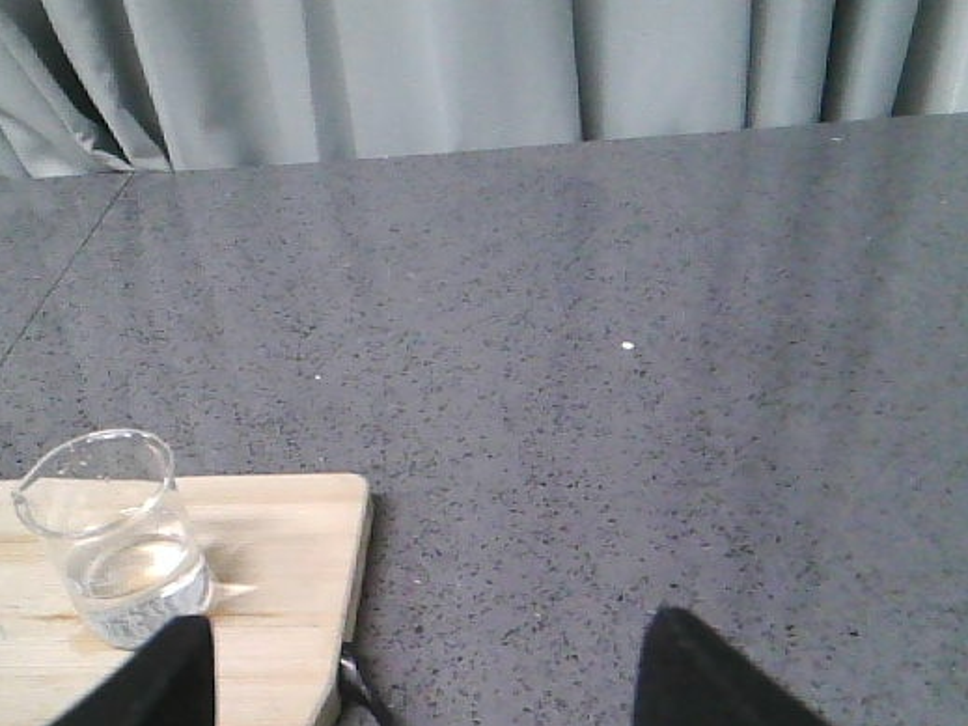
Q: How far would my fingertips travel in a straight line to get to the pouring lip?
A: About 22.0 centimeters.
